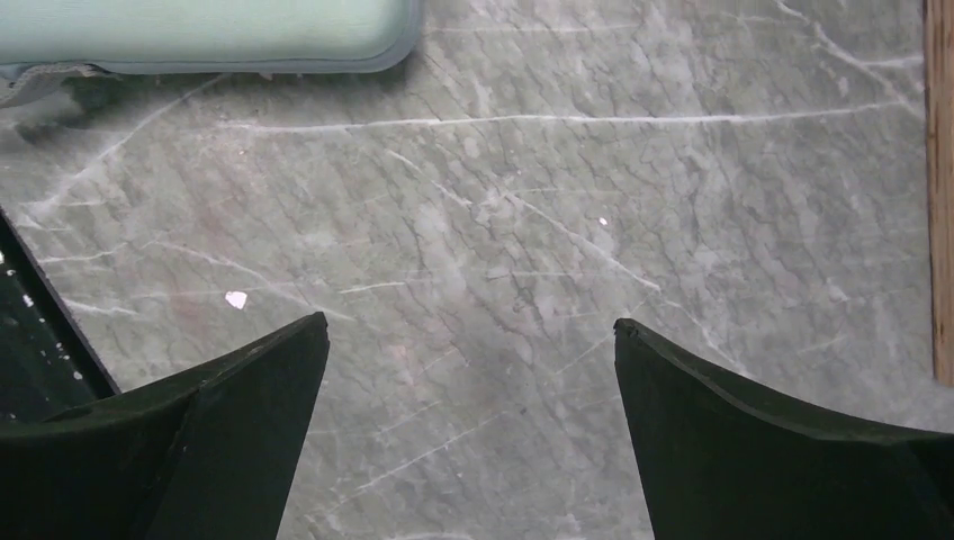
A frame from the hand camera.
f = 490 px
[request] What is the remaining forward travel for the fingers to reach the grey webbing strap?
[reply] 3.8 inches ahead.
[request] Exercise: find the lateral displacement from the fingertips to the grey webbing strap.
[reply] My estimate is 6.8 inches left.
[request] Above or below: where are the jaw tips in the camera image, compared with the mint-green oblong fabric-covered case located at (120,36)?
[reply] In the camera image, the jaw tips are below the mint-green oblong fabric-covered case located at (120,36).
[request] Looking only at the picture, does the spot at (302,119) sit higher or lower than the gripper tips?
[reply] The spot at (302,119) is higher in the picture.
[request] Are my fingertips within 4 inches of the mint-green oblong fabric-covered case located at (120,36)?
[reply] No.
